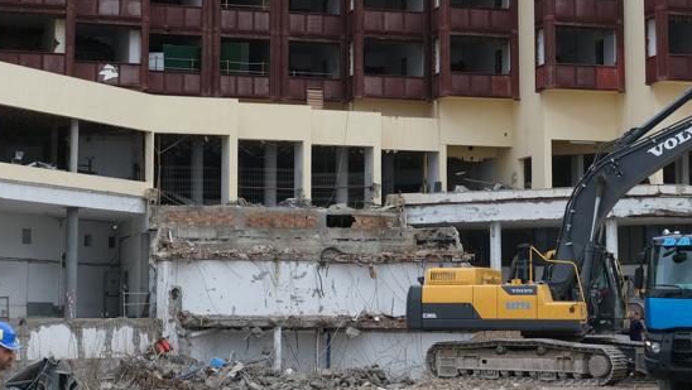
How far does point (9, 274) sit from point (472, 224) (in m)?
18.3

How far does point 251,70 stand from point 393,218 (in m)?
17.9

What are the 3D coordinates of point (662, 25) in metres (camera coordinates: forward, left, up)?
(51.69, -13.10, 7.03)

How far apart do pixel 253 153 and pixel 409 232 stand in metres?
14.2

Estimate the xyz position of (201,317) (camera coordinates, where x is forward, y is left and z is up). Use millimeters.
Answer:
(38388, 4547, -3847)

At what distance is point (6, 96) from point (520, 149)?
24.6 m

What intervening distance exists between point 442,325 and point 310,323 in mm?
8296

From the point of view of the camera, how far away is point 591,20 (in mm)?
53813

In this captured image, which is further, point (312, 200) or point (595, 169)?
point (312, 200)

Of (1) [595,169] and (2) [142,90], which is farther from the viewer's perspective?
(2) [142,90]

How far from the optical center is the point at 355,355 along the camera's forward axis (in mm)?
38572

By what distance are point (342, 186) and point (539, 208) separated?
9.32 m

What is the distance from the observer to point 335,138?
52.2m

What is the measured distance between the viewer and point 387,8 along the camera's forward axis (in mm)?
60571

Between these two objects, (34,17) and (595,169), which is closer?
(595,169)

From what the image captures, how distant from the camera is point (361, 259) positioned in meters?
39.5

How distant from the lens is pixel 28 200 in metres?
41.2

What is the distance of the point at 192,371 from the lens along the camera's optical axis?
33.4 metres

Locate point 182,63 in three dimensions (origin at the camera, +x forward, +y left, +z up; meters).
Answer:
(57.49, 7.71, 6.19)

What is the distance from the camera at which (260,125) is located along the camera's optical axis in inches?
1992

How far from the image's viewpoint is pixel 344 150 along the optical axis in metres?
54.4
